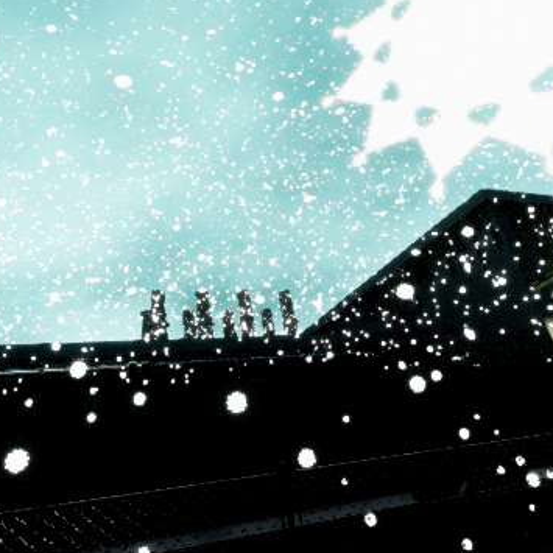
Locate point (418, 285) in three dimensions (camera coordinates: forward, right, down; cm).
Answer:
(3606, 996, 31)

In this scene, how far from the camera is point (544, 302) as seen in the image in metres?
27.5

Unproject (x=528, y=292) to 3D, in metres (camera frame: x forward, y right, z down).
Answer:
(27.56, 13.38, 0.53)

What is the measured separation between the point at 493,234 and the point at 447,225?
302cm

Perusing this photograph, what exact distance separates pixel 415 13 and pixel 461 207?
32656 millimetres

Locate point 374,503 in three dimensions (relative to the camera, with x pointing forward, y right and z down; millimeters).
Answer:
(10966, 1942, 4367)

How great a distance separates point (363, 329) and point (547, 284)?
1581 centimetres

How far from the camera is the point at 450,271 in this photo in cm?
3319

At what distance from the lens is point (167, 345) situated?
28324mm

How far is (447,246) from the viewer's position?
33182 millimetres

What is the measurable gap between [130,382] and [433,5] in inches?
1088

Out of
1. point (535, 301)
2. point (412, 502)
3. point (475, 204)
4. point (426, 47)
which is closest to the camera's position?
point (426, 47)

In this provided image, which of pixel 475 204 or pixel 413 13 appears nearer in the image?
pixel 413 13

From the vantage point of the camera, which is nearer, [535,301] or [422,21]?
[422,21]

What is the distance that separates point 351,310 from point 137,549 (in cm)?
3551

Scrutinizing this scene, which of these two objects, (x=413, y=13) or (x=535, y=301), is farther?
(x=535, y=301)

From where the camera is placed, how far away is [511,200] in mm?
29722

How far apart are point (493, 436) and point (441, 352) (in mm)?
22121

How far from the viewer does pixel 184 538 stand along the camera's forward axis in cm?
938

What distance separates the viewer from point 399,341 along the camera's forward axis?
34791mm

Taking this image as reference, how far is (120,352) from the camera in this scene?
27.1 metres

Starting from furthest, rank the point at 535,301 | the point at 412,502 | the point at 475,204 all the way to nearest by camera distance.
the point at 475,204 > the point at 535,301 > the point at 412,502

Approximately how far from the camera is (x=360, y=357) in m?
32.2
